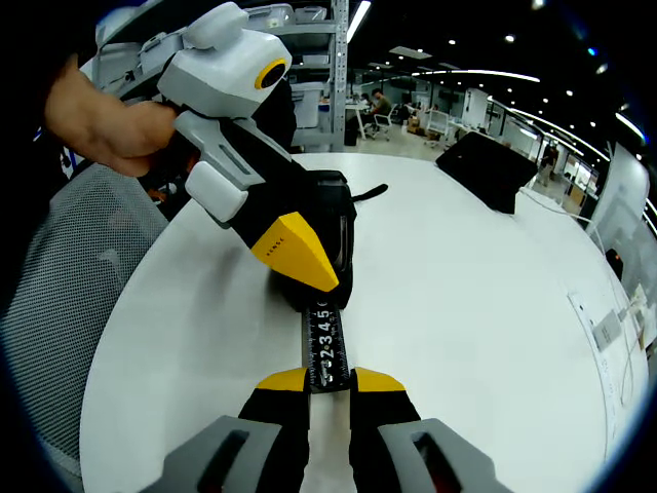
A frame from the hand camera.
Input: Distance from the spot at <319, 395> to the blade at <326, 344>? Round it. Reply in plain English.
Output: Measured in 3D, the distance from the blade at <326, 344> to the spot at <319, 395> is 0.04 m.
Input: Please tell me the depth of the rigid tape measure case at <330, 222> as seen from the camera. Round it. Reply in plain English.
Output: The photo places the rigid tape measure case at <330, 222> at a depth of 0.13 m.
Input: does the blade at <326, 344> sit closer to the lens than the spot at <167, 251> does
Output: Yes
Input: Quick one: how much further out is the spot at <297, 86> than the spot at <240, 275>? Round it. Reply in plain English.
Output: Along the optical axis, the spot at <297, 86> is offset behind the spot at <240, 275> by 0.57 m.
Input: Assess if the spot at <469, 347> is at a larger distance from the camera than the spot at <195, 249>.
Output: No
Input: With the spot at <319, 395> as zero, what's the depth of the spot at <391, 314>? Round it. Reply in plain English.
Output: The spot at <391, 314> is more remote from the camera than the spot at <319, 395> by 0.05 m.
